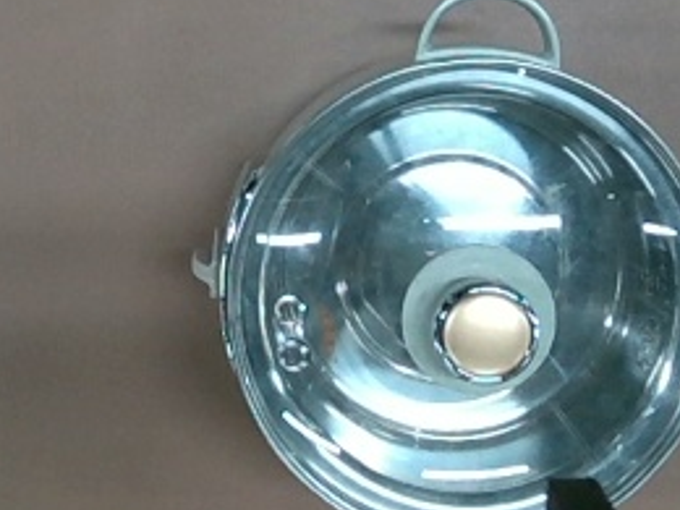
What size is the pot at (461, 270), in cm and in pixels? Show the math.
Real size ≈ 24.2 cm
Edge pixels: (316, 108), (626, 493)
Size in pixels = √((626 − 316)² + (493 − 108)²) = 494 px
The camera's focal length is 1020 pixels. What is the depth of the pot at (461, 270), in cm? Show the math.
Distance from the camera = focal length × real size / size in pixels = 1020 × 24.2 / 494 = 50.0 cm
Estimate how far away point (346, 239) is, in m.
0.580
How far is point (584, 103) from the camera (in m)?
0.492
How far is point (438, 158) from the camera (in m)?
0.582
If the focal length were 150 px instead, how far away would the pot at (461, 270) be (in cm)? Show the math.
Distance from the camera = focal length × real size / size in pixels = 150 × 24.2 / 494 = 7.3 cm
